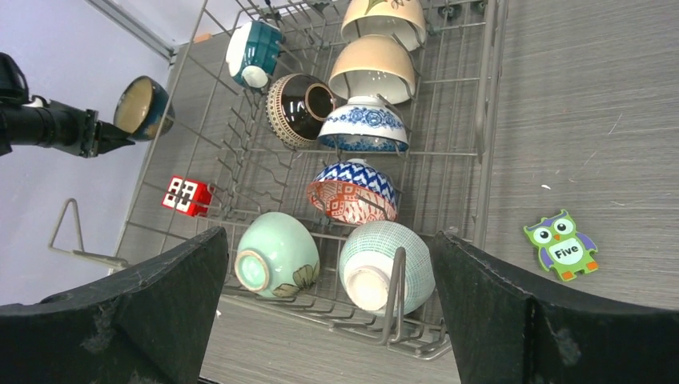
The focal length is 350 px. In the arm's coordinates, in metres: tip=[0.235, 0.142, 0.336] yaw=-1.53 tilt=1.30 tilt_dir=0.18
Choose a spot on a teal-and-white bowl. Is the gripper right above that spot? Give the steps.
Teal-and-white bowl: at (375, 239)
Going straight down, the gripper lands at: (454, 302)
Gap right in the picture ≈ -0.055 m
Gap up in the picture ≈ 0.057 m
Picture right, in the arm's axes = (cos(yaw), sin(yaw)) = (cos(-1.53), sin(-1.53)) = (0.041, -0.999)
Picture up, in the arm's axes = (-sin(yaw), cos(yaw)) = (0.999, 0.041)
Move = gap right × picture right + gap up × picture up = -0.055 × (0.041, -0.999) + 0.057 × (0.999, 0.041) = (0.055, 0.057) m
Target = tip + move = (0.235, 0.142) + (0.055, 0.057) = (0.290, 0.199) m
Distance to move = √(0.055² + 0.057²) = 0.079 m
Lined up (within 0.02 m)? 0.079 ≥ 0.02, so no
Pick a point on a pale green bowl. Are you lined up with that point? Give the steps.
Pale green bowl: at (276, 266)
Going straight down, the gripper lands at: (454, 302)
Gap right in the picture ≈ -0.182 m
Gap up in the picture ≈ 0.040 m
Picture right, in the arm's axes = (cos(yaw), sin(yaw)) = (cos(-1.53), sin(-1.53)) = (0.041, -0.999)
Picture up, in the arm's axes = (-sin(yaw), cos(yaw)) = (0.999, 0.041)
Move = gap right × picture right + gap up × picture up = -0.182 × (0.041, -0.999) + 0.040 × (0.999, 0.041) = (0.032, 0.183) m
Target = tip + move = (0.235, 0.142) + (0.032, 0.183) = (0.267, 0.325) m
Distance to move = √(0.032² + 0.183²) = 0.186 m
Lined up (within 0.02 m)? 0.186 ≥ 0.02, so no
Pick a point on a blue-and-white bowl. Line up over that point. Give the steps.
Blue-and-white bowl: at (363, 127)
Going straight down, the gripper lands at: (454, 302)
Gap right in the picture ≈ -0.055 m
Gap up in the picture ≈ 0.183 m
Picture right, in the arm's axes = (cos(yaw), sin(yaw)) = (cos(-1.53), sin(-1.53)) = (0.041, -0.999)
Picture up, in the arm's axes = (-sin(yaw), cos(yaw)) = (0.999, 0.041)
Move = gap right × picture right + gap up × picture up = -0.055 × (0.041, -0.999) + 0.183 × (0.999, 0.041) = (0.181, 0.062) m
Target = tip + move = (0.235, 0.142) + (0.181, 0.062) = (0.416, 0.204) m
Distance to move = √(0.181² + 0.062²) = 0.191 m
Lined up before the move (within 0.02 m)? 0.191 ≥ 0.02, so no
